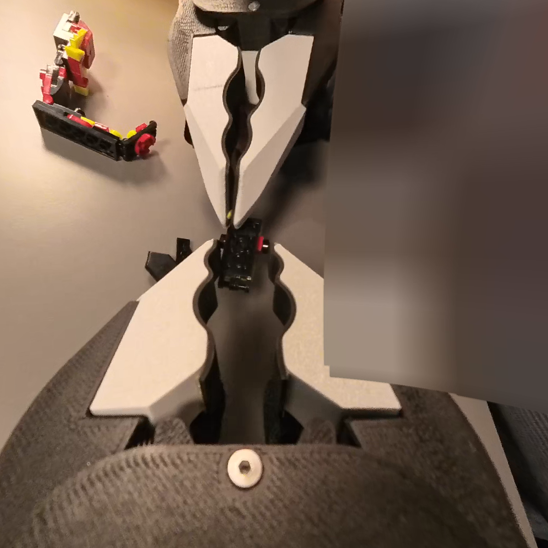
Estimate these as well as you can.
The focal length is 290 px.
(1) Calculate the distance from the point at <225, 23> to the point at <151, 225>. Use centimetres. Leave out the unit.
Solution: 11.6
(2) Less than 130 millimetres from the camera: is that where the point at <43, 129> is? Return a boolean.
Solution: False
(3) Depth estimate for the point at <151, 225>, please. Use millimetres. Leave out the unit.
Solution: 171
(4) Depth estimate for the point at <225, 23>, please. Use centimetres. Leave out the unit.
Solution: 15.0
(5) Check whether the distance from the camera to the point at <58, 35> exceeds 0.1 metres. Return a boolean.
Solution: True
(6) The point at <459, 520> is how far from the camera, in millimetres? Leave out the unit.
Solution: 47
